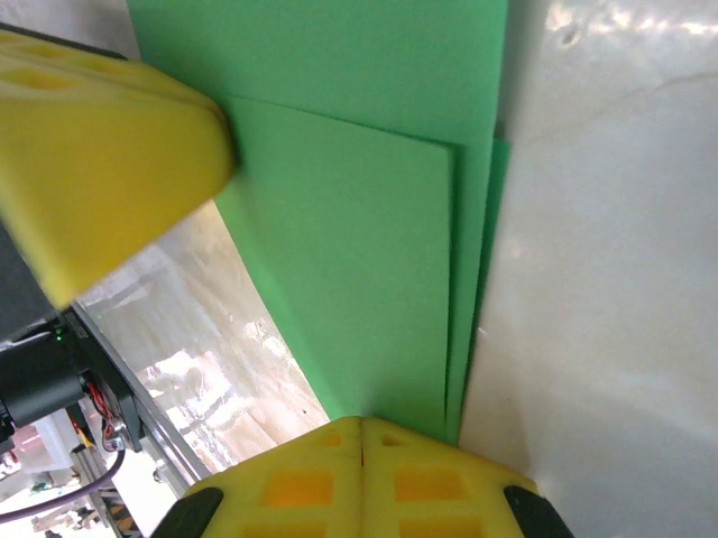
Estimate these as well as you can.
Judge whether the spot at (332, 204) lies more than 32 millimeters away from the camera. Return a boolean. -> true
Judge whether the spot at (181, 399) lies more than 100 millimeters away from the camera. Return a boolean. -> true
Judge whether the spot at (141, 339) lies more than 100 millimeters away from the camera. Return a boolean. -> true
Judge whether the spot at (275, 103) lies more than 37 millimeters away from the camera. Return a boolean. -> true
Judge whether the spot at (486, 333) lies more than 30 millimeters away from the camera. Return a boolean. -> true
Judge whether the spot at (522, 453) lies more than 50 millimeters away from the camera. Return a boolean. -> true
